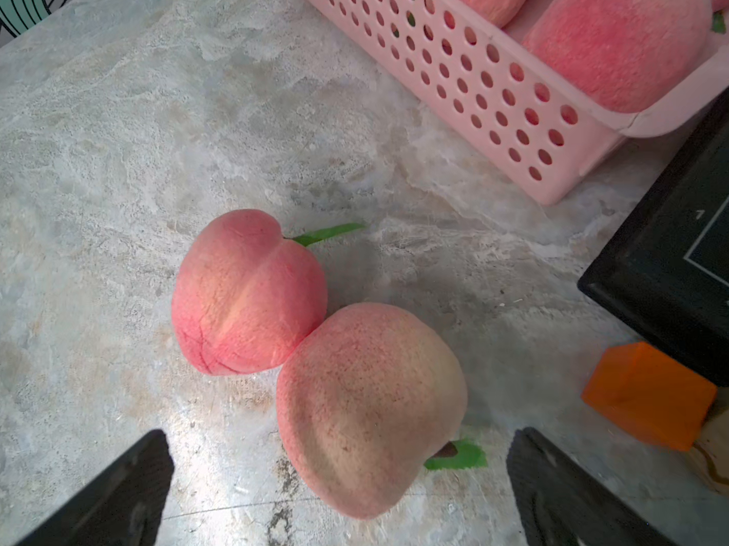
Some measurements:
sideways move to the pink basket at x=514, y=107 ... right by 8.8 centimeters
the small orange cube lateral side vs the fingertips ... right
gripper line to the pink basket, vertical (wrist cam) ... up by 7.1 centimeters
forward gripper travel left to the small orange cube ... 4.3 centimeters
fingertips to the pink basket along approach axis ... 12.2 centimeters
